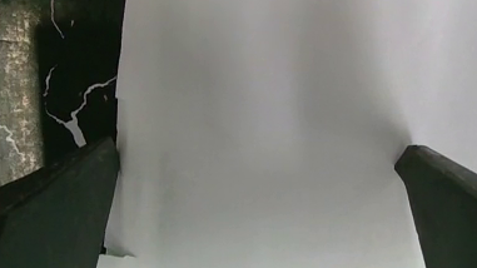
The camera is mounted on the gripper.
depth of the sheet at (326, 16)
Answer: 15.4 centimeters
Is the sheet at (326, 16) left or right of the robot hand?
Answer: right
